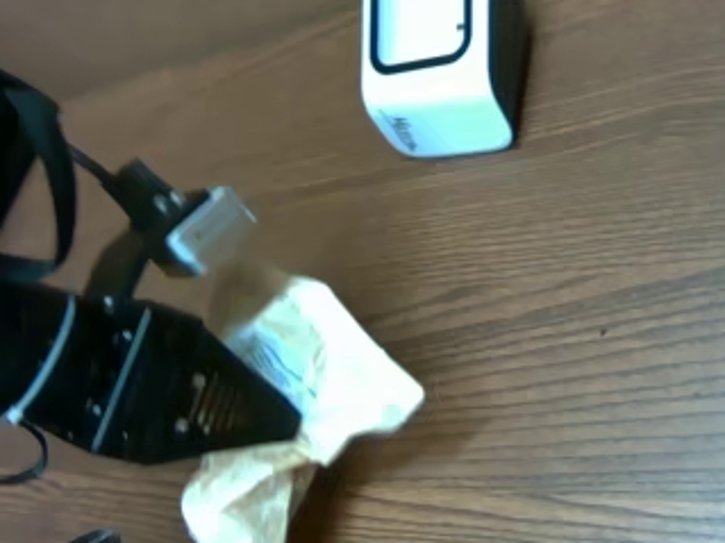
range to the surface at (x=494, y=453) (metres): 0.388
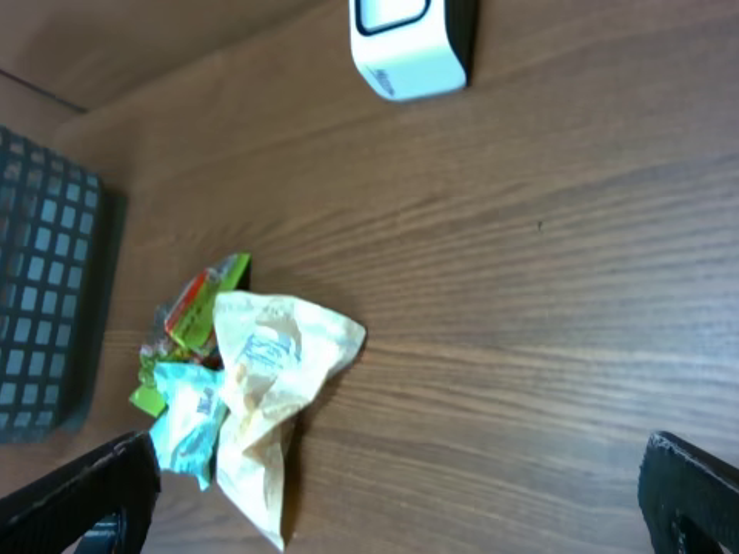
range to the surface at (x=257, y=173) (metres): 0.555
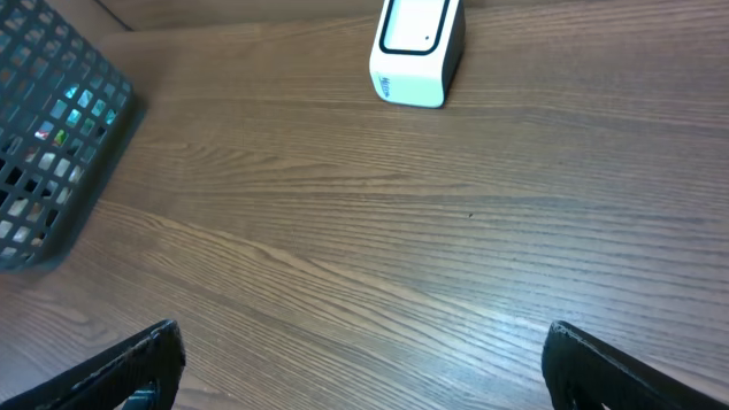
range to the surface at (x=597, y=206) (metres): 0.340
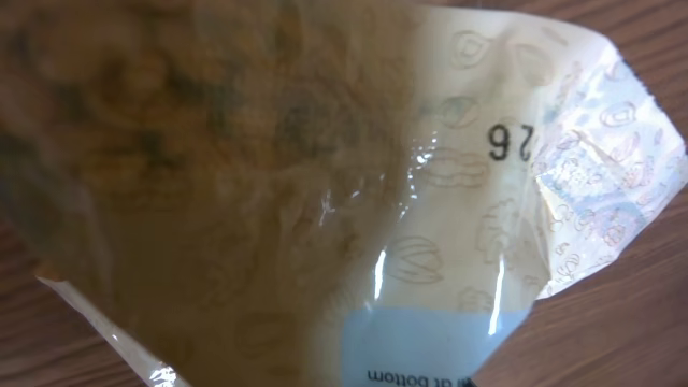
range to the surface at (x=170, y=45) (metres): 0.113
